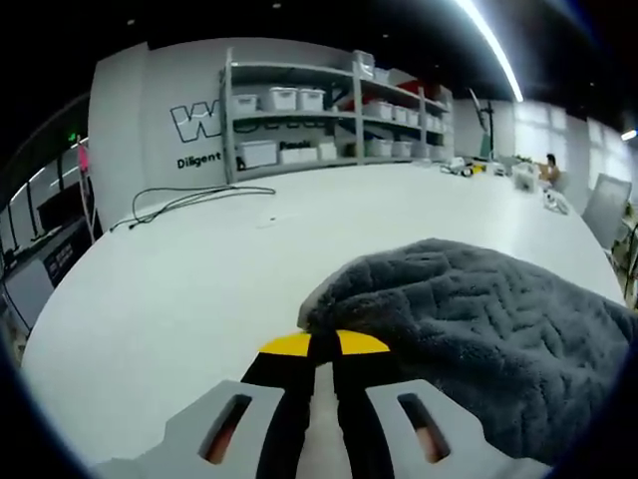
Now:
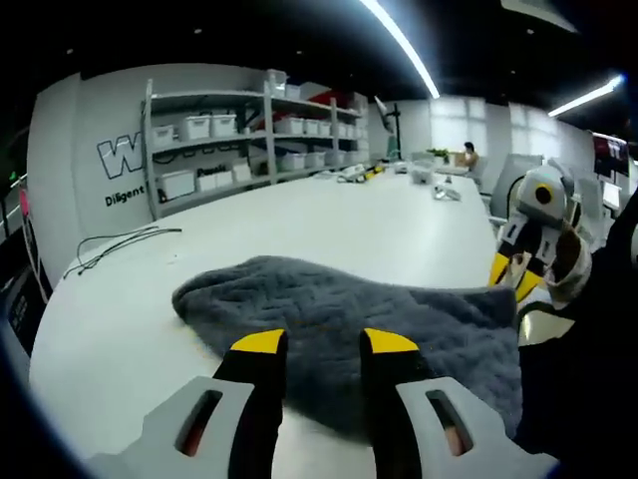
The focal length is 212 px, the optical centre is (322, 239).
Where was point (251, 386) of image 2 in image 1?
on the gripper
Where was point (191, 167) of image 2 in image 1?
[274, 139]
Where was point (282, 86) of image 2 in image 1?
[370, 69]
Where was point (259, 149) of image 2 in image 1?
[345, 130]
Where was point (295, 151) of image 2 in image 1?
[382, 137]
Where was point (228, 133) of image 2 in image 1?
[316, 108]
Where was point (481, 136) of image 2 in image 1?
[562, 149]
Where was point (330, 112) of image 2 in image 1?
[419, 101]
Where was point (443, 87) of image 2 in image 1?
[527, 91]
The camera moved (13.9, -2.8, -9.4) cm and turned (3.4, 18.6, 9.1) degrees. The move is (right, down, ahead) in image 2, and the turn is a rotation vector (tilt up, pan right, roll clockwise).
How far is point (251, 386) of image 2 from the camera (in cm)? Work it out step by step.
Match in image 1: it moves with the camera, so can't triangulate
Depth: about 5.7 cm
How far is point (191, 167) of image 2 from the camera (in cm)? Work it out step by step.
Match in image 1: (274, 139)
Lens distortion: too large to triangulate
Depth: about 219.9 cm
